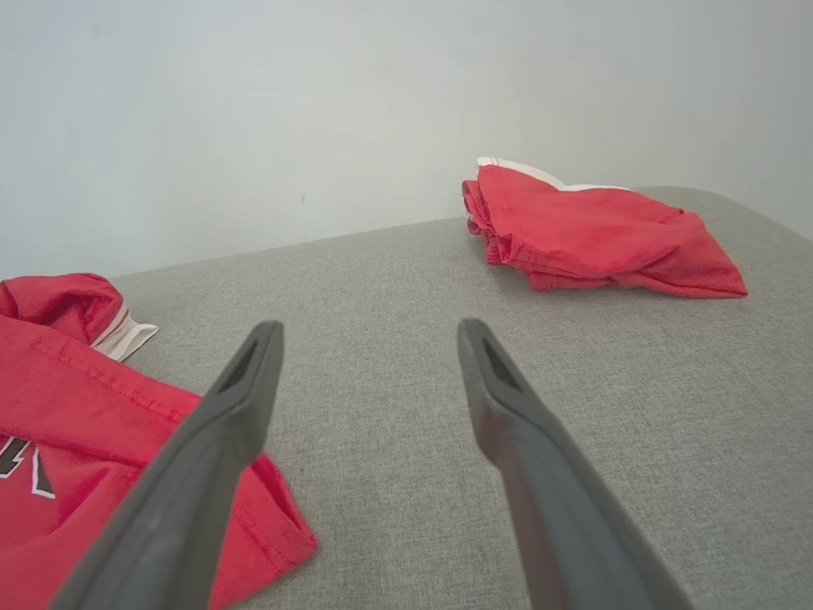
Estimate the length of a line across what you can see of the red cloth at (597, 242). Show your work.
Physical size ≈ 16.8 cm
Edges: (470, 219), (736, 268)
Apparent size = √((736 − 470)² + (268 − 219)²) = 270 px
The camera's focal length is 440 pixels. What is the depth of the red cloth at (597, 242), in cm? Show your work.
Distance = focal length × physical size ÷ apparent size = 440 × 16.8 ÷ 270 = 27.4 cm
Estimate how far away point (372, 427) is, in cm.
22.1
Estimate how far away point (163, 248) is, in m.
0.609
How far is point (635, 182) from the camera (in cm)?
57.0
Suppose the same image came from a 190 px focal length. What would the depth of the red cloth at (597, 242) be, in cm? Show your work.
Distance = focal length × physical size ÷ apparent size = 190 × 16.8 ÷ 270 = 11.8 cm
